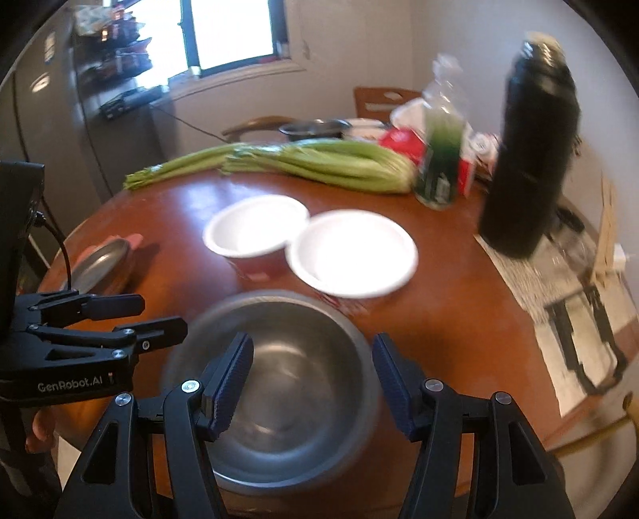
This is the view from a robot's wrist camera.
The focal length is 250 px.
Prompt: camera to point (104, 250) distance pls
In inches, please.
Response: 11.3 inches

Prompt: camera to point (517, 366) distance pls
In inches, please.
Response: 6.2 inches

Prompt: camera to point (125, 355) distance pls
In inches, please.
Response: 3.1 inches

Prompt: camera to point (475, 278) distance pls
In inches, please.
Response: 9.4 inches

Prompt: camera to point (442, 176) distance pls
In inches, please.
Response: 11.6 inches

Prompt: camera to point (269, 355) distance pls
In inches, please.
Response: 7.5 inches

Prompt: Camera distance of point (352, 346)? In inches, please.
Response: 6.3 inches

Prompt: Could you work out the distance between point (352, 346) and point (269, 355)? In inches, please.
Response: 2.8 inches

